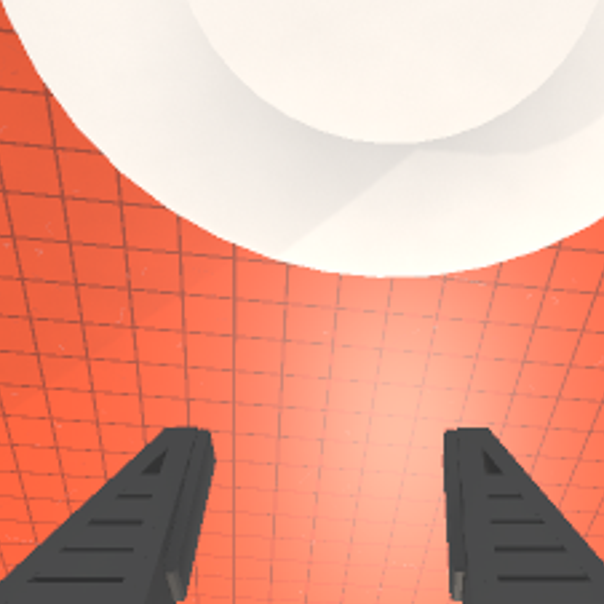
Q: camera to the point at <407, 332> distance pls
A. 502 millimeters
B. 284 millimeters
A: B
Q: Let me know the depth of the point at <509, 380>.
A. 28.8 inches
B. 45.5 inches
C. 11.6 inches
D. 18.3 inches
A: C
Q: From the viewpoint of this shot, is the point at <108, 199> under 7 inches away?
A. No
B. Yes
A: A
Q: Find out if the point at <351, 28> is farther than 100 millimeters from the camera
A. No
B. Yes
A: B
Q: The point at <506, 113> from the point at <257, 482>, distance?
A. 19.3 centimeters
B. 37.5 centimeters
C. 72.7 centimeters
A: A
